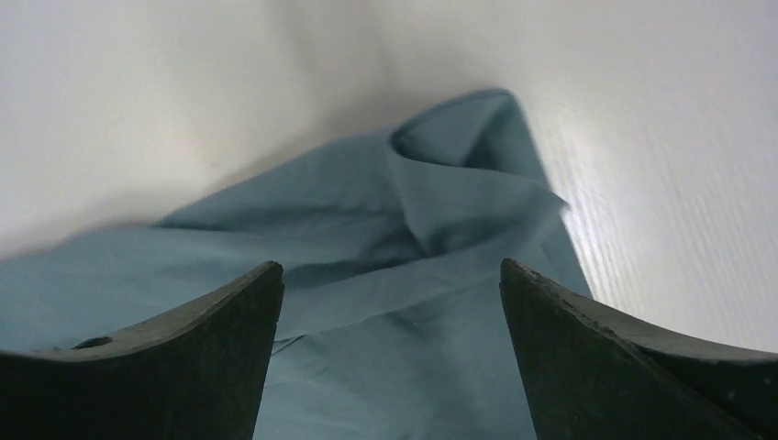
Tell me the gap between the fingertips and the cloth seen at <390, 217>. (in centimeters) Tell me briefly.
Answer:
The gap from the gripper tips to the cloth seen at <390, 217> is around 9 cm.
